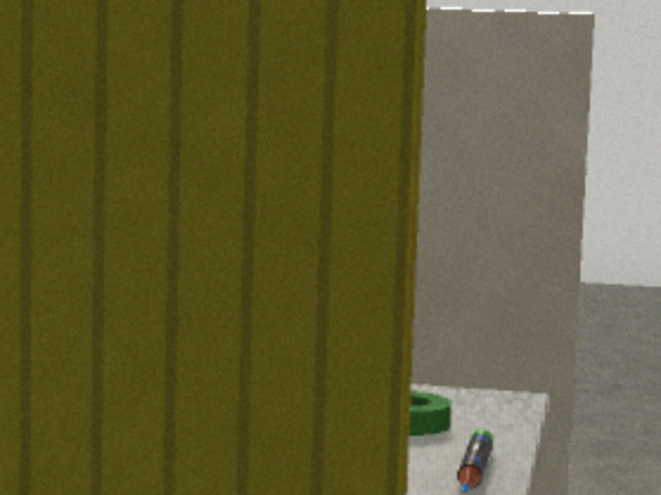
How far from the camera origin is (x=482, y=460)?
133.7 cm

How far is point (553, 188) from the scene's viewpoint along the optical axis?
6.353 ft

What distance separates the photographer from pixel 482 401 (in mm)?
1568

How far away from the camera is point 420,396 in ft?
4.92

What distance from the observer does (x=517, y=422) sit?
1.50 meters

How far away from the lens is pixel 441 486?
1.32 metres

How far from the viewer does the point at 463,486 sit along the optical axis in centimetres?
128.9

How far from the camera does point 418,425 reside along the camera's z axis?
145.4cm

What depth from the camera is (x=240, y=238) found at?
1.420ft

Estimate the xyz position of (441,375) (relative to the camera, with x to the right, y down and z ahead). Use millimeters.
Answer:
(116, 133, 1986)
